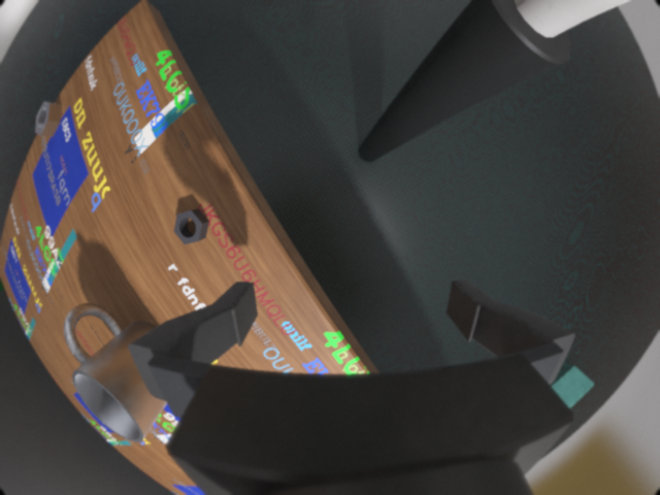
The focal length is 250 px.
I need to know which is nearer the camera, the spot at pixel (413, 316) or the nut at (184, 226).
The nut at (184, 226)
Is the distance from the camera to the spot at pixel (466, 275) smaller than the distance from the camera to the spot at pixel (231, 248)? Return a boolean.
False
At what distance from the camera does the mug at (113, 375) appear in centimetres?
10.3 centimetres
